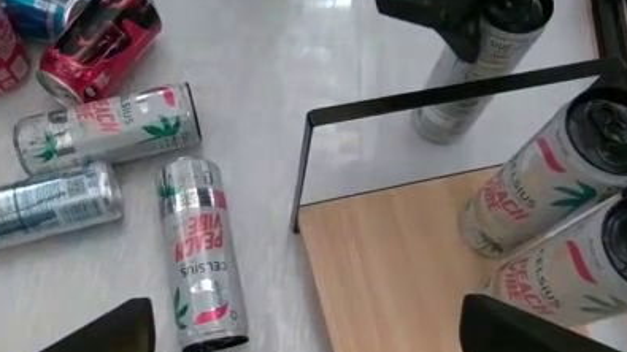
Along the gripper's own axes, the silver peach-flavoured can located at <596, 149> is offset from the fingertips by 16.9 cm right, 0.7 cm up and 17.7 cm forward.
